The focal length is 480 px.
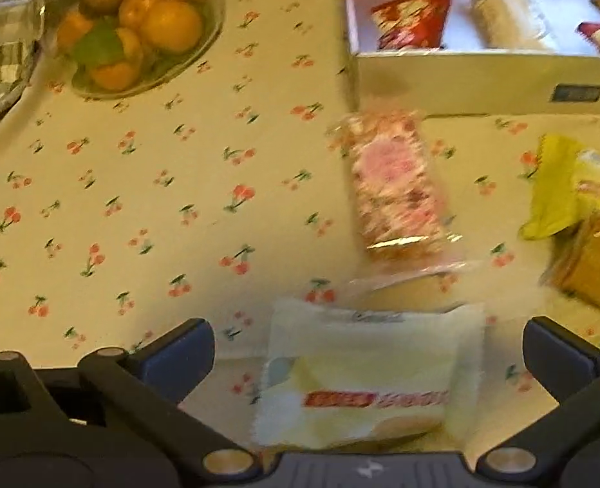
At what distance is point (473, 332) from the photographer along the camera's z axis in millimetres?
178

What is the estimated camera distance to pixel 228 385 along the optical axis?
19.9 cm

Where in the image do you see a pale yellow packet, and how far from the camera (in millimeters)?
[366, 385], 174 millimeters

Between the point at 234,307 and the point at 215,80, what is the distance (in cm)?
15.6

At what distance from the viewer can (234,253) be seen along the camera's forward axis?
23.0 cm

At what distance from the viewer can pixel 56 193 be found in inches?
10.51

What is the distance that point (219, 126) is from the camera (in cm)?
27.3

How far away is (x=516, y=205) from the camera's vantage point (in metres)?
0.219

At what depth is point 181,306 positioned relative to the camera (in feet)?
0.722

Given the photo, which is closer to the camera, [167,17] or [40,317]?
[40,317]

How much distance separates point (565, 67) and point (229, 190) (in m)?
0.190

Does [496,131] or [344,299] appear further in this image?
[496,131]

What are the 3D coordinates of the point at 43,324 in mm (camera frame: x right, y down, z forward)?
(-136, 43, 224)

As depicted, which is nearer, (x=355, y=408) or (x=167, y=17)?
(x=355, y=408)

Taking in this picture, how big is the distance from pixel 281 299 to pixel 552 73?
180 mm

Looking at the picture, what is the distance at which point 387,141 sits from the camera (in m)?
0.216

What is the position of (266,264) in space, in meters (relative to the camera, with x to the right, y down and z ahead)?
(-0.016, 0.010, 0.225)

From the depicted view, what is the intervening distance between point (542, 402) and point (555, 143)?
134 mm
